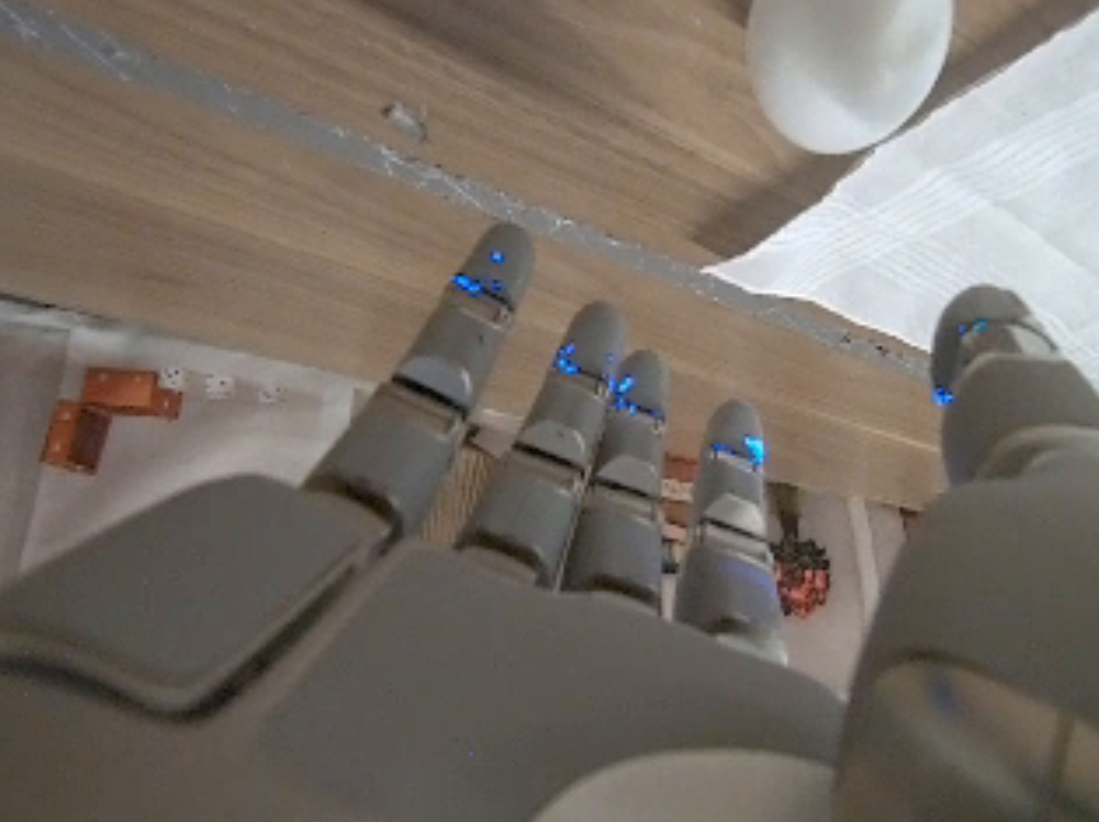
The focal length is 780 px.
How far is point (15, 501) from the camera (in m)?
0.40
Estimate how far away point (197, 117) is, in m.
0.25
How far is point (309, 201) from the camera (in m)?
0.30
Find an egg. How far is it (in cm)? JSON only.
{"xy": [848, 19], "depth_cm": 15.3}
